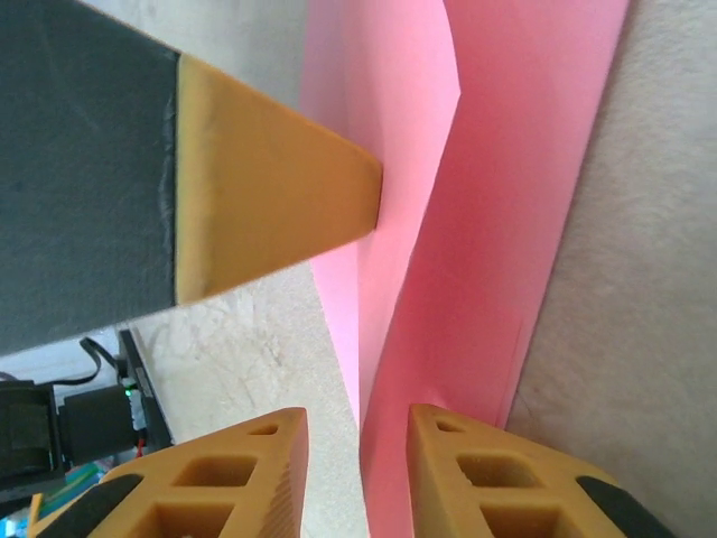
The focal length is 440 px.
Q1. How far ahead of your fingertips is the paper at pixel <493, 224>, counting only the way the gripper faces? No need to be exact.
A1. ~0.01 metres

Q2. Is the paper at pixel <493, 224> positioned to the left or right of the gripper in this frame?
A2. right

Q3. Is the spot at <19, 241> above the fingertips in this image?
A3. yes

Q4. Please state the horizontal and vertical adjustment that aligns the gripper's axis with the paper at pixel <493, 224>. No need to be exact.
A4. right: 0.03 metres; up: 0.04 metres

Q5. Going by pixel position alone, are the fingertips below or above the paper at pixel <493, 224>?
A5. below

